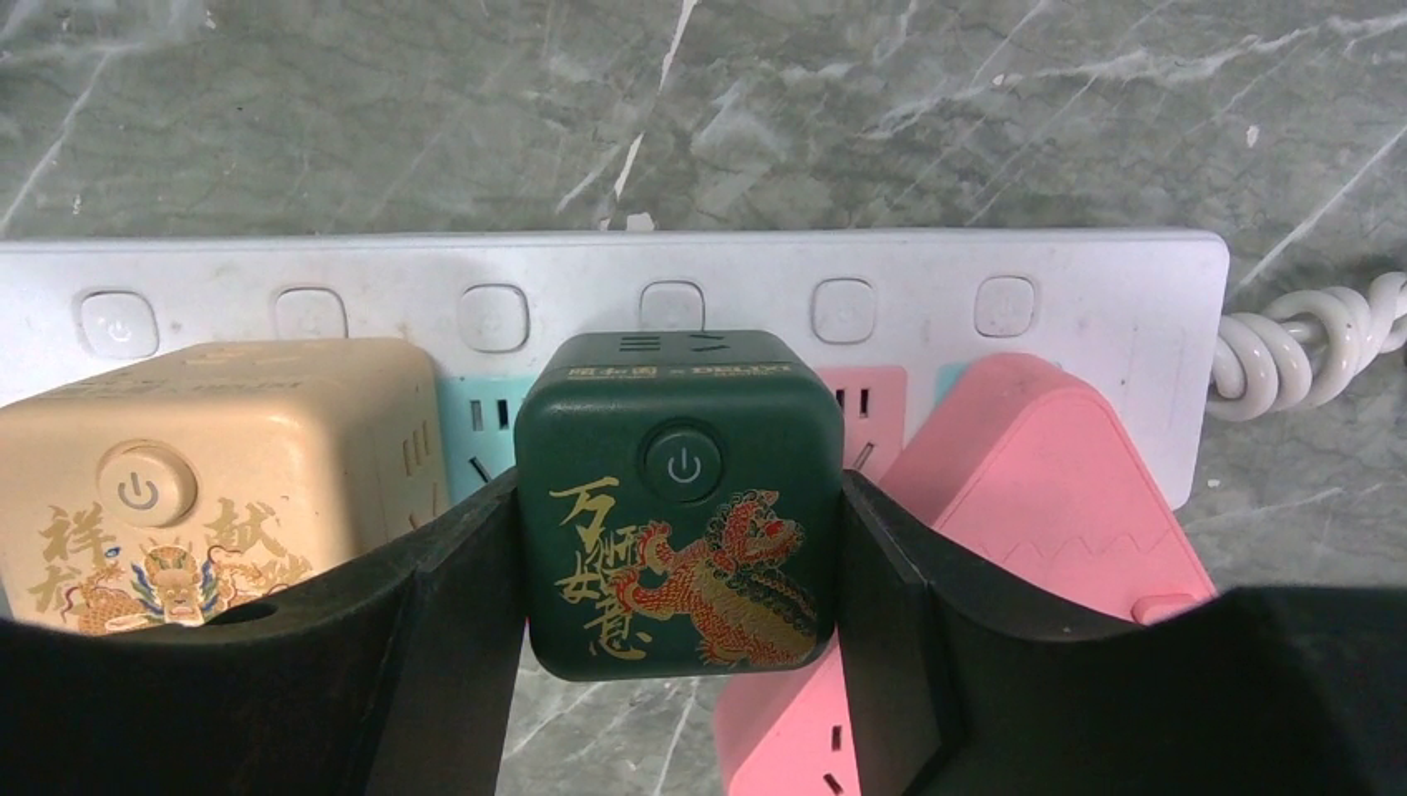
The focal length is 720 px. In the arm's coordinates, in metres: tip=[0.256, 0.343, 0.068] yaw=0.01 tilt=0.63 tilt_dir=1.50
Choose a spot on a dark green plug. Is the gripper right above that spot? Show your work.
Dark green plug: pixel (676, 431)
Spot straight below the gripper: (688, 484)
Offset right in the image ≈ -0.003 m
Offset up in the image ≈ 0.019 m
Image right, in the arm's axes = (cos(yaw), sin(yaw)) = (cos(0.01), sin(0.01)) = (1.000, 0.010)
Image up, in the arm's axes = (-sin(yaw), cos(yaw)) = (-0.010, 1.000)
Move = offset right · image right + offset up · image up = -0.003 · (1.000, 0.010) + 0.019 · (-0.010, 1.000) = (-0.003, 0.019) m
Target = tip + move = (0.256, 0.343) + (-0.003, 0.019) = (0.253, 0.362) m
Distance to move = √((-0.003)² + 0.019²) = 0.019 m
Lined up (within 0.02 m)? 0.019 < 0.02, so yes
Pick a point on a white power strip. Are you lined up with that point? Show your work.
White power strip: pixel (921, 299)
Spot straight below the gripper: (688, 484)
Offset right in the image ≈ 0.058 m
Offset up in the image ≈ 0.033 m
Image right, in the arm's axes = (cos(yaw), sin(yaw)) = (cos(0.01), sin(0.01)) = (1.000, 0.010)
Image up, in the arm's axes = (-sin(yaw), cos(yaw)) = (-0.010, 1.000)
Move = offset right · image right + offset up · image up = 0.058 · (1.000, 0.010) + 0.033 · (-0.010, 1.000) = (0.058, 0.034) m
Target = tip + move = (0.256, 0.343) + (0.058, 0.034) = (0.314, 0.377) m
Distance to move = √(0.058² + 0.034²) = 0.067 m
Lined up (within 0.02 m)? 0.067 ≥ 0.02, so no
